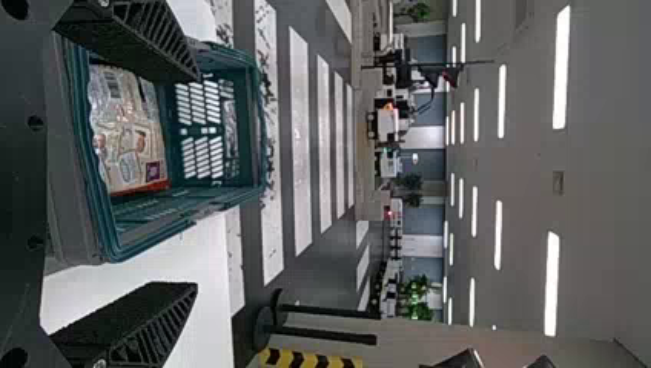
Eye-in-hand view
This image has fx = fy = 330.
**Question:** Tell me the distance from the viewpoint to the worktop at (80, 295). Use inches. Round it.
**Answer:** approx. 16 in

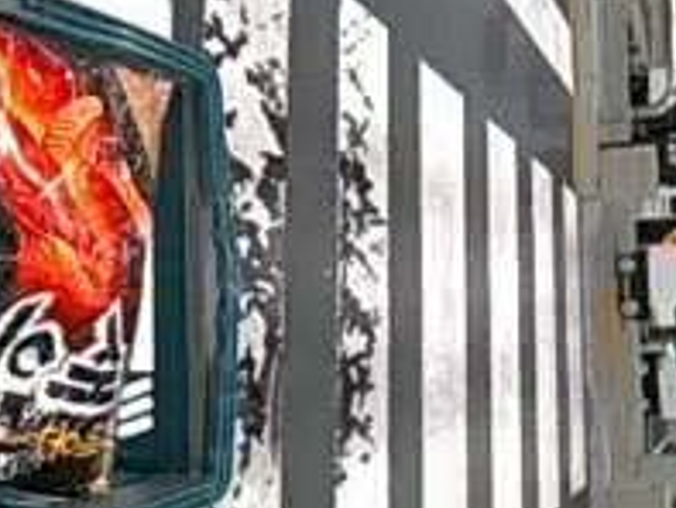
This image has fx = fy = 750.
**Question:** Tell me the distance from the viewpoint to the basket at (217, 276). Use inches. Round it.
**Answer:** approx. 14 in

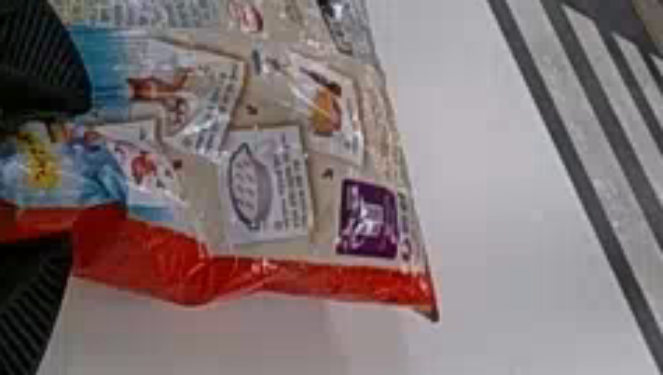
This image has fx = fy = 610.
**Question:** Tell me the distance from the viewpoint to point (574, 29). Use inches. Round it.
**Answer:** approx. 157 in

